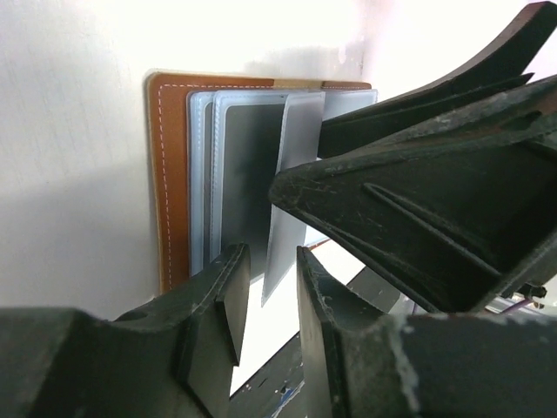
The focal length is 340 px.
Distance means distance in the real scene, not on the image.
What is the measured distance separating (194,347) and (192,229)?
0.270 ft

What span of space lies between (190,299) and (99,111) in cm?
6.3

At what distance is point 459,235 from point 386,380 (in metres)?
0.093

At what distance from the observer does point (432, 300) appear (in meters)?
0.116

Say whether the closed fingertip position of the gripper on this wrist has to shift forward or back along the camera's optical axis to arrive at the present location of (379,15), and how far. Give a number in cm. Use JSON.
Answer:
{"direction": "forward", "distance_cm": 5.7}

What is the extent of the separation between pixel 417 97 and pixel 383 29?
3.24 inches

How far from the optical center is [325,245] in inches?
9.92

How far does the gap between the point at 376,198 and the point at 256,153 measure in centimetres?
5.9

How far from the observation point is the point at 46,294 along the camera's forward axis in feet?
0.349

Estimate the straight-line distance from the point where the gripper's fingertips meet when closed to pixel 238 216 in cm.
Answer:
2.1

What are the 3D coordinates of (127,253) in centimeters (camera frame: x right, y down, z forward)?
(-5.7, 1.5, 12.5)

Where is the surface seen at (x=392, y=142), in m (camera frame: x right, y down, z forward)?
(0.036, -0.023, 0.112)

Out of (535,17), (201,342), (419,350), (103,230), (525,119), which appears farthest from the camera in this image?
(535,17)

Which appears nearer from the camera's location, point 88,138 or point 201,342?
point 201,342

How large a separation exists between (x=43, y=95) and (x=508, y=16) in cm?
57.9

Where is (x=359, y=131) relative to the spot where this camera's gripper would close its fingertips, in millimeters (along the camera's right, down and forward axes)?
(44, -57, 24)

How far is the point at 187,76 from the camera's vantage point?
0.119 m

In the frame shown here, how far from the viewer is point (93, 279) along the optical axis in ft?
0.385

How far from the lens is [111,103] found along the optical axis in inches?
4.05

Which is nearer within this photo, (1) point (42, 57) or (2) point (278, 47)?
(1) point (42, 57)

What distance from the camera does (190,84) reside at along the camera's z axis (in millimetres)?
121

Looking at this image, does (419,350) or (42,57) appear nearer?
(419,350)

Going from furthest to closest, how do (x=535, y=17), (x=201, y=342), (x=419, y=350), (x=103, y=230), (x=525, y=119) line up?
1. (x=535, y=17)
2. (x=103, y=230)
3. (x=525, y=119)
4. (x=201, y=342)
5. (x=419, y=350)

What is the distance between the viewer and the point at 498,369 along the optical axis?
3.0 cm

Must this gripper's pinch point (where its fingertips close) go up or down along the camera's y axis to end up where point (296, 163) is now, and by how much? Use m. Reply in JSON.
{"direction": "up", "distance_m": 0.040}

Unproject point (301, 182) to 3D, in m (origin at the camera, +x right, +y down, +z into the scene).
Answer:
(0.007, -0.011, 0.124)

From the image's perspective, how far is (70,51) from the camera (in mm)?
90
